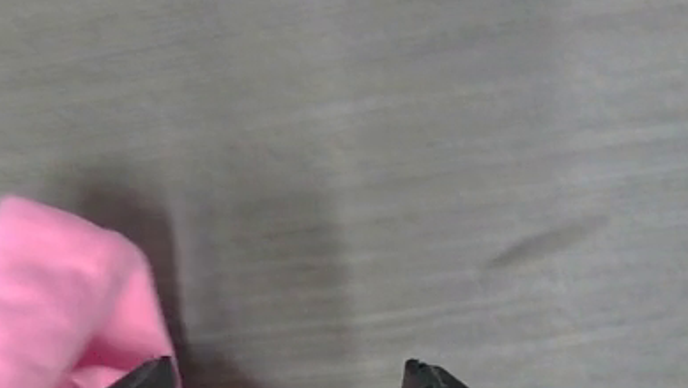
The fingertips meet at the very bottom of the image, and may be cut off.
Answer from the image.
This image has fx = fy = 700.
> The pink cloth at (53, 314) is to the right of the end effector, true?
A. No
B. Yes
A. No
